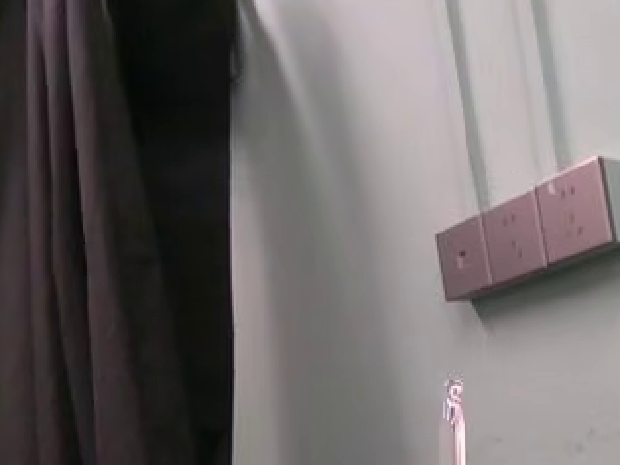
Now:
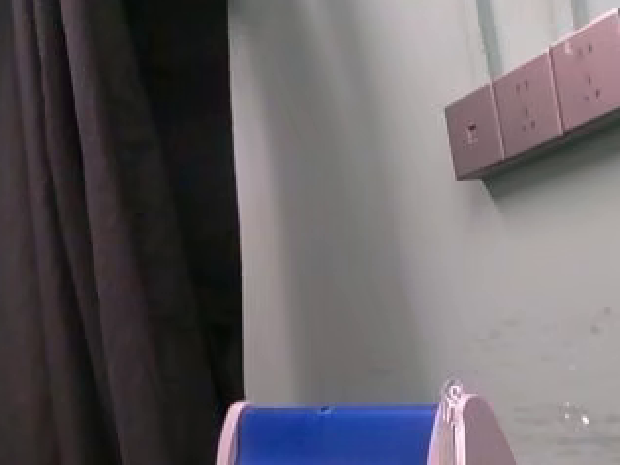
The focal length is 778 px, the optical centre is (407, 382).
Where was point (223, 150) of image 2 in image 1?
[220, 261]
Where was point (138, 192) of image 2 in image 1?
[139, 304]
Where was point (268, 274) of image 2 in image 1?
[259, 379]
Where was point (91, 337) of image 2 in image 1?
[84, 443]
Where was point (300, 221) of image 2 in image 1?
[292, 330]
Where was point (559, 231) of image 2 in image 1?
[544, 353]
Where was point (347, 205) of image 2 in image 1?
[339, 317]
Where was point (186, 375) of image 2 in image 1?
out of view
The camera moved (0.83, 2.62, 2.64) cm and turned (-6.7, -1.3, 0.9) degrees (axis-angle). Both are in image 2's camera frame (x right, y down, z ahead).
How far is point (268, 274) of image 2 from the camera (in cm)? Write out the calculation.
In image 1: (259, 379)
Lens distortion: small
Without the rotation = (259, 379) rotated by (6.7, 1.3, -0.9) degrees = (275, 290)
Shift in y = 290 - 274 = 16 px
Pixels from centre = 290 - 382 = -92 px
Depth = (focal length * move down - pixels from centre * move ahead) / shift = (778 * 2.62 - (-92) * 2.64) / 16 = (2038.36 - (-242.88)) / 16 = 2281.24 / 16 = 142.6 cm
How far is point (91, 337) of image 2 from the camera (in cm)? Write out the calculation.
In image 1: (84, 443)
Lens distortion: small
Without the rotation = (84, 443) rotated by (6.7, 1.3, -0.9) degrees = (106, 357)
Shift in y = 357 - 337 = 20 px
Pixels from centre = 357 - 382 = -25 px
Depth = (focal length * move down - pixels from centre * move ahead) / shift = (778 * 2.62 - (-25) * 2.64) / 20 = (2038.36 - (-66)) / 20 = 2104.36 / 20 = 105.2 cm
